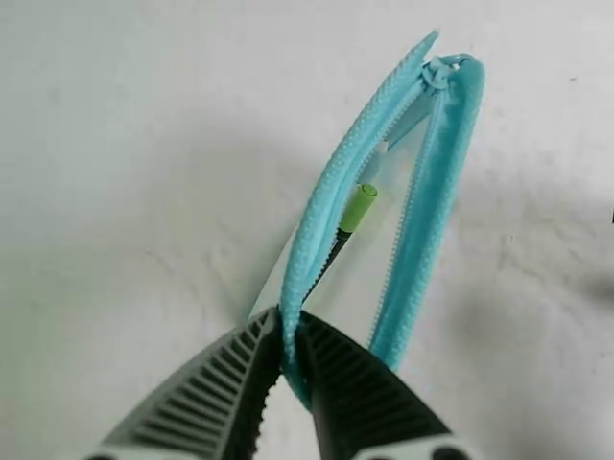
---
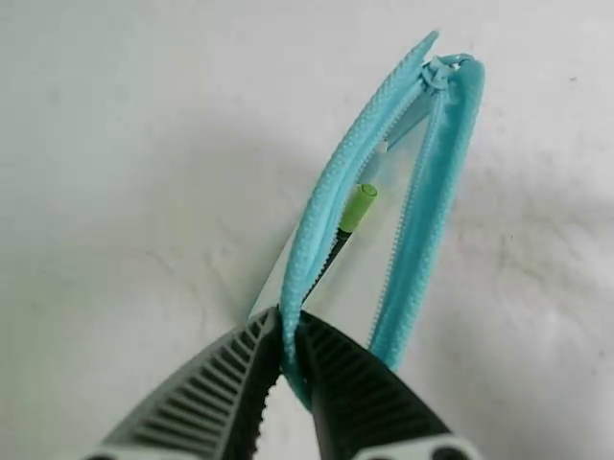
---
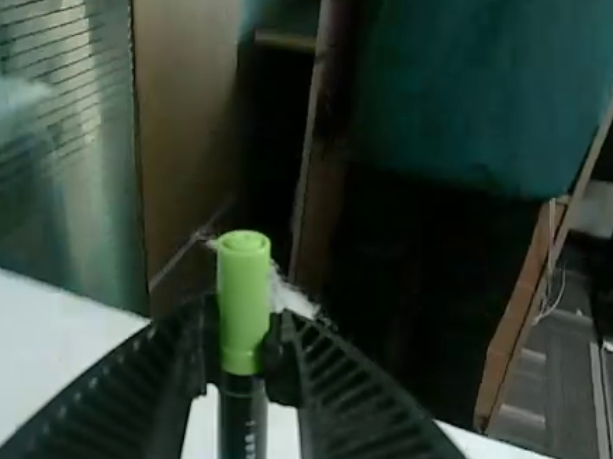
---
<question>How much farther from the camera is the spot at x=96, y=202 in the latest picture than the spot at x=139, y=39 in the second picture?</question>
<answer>80.3 centimetres</answer>
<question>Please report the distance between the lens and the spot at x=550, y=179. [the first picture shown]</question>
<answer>31.5 centimetres</answer>
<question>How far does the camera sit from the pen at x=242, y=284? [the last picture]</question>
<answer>12.5 centimetres</answer>
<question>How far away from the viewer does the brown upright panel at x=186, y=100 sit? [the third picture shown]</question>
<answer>132.8 centimetres</answer>
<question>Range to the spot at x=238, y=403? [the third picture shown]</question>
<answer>13.8 centimetres</answer>
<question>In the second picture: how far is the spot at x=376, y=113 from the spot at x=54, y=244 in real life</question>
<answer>29.1 centimetres</answer>
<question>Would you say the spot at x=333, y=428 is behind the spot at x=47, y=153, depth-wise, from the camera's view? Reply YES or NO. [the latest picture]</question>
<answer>NO</answer>
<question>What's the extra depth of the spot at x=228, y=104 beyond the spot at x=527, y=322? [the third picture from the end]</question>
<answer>5.6 centimetres</answer>
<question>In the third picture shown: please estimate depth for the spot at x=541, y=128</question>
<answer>91.4 centimetres</answer>
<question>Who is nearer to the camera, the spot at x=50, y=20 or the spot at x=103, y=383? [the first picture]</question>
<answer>The spot at x=103, y=383</answer>
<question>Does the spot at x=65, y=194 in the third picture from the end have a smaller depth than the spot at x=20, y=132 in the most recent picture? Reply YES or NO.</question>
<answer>YES</answer>
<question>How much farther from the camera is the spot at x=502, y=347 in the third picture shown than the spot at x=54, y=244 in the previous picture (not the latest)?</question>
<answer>101.0 centimetres</answer>
